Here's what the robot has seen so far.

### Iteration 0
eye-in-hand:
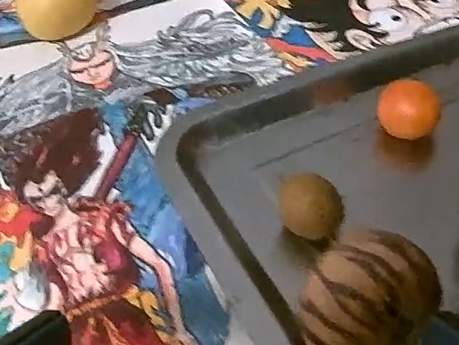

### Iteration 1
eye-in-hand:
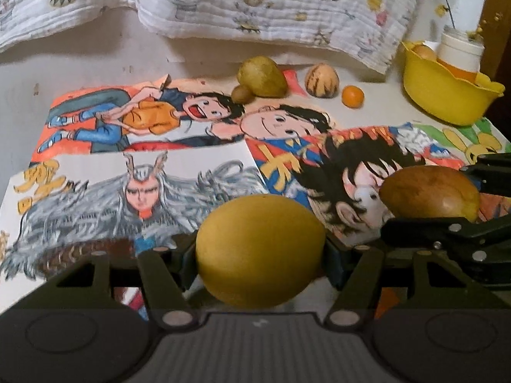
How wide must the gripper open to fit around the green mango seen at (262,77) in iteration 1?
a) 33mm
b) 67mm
b)
